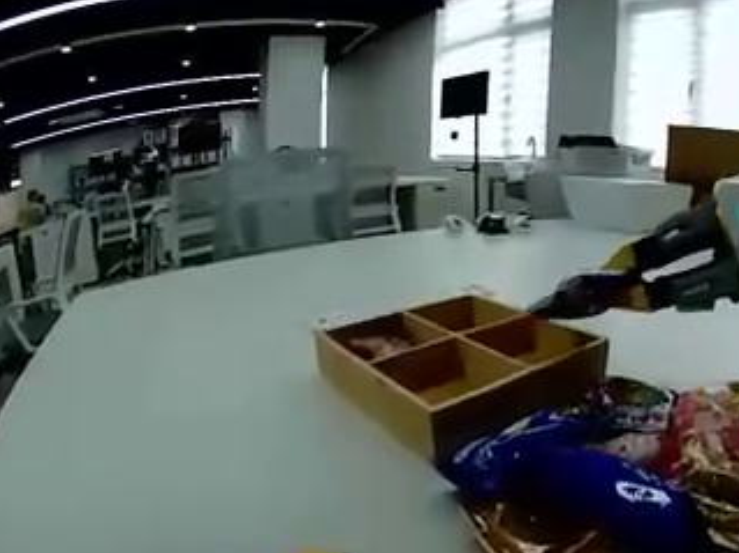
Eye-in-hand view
Q1. Out of pixel (149, 519) and pixel (181, 160), which is closer in?
A1. pixel (149, 519)

Q2. How far is pixel (659, 493) located from pixel (390, 456) in millimeters? Digits only.
A2. 195

Q3. How far from the camera would you say pixel (659, 493) is in millimeters? Digits only.
A3. 202

